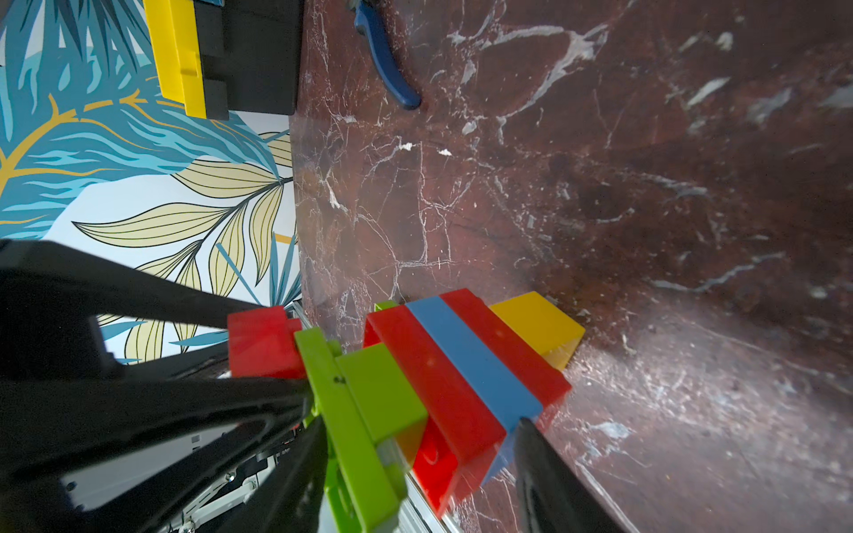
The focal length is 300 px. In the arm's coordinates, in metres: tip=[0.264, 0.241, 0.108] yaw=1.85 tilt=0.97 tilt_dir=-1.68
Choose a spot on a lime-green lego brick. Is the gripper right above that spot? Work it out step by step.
Lime-green lego brick: pixel (374, 498)
Going straight down, the gripper lands at: (421, 432)
Offset right in the picture ≈ 0.013 m (measured in the arm's xy plane; from this camera angle, the point appears left of the landing spot)
Offset up in the picture ≈ 0.001 m
Picture right, in the arm's axes = (cos(yaw), sin(yaw)) = (cos(1.85), sin(1.85)) = (-0.276, 0.961)
Picture up, in the arm's axes = (-sin(yaw), cos(yaw)) = (-0.961, -0.276)
Move = offset right × picture right + offset up × picture up = 0.013 × (-0.276, 0.961) + 0.001 × (-0.961, -0.276) = (-0.005, 0.012) m
New position = tip + move = (0.264, 0.241) + (-0.005, 0.012) = (0.259, 0.253) m
Distance to move = √((-0.005)² + 0.012²) = 0.013 m
Lined up (within 0.02 m)? 0.013 < 0.02, so yes
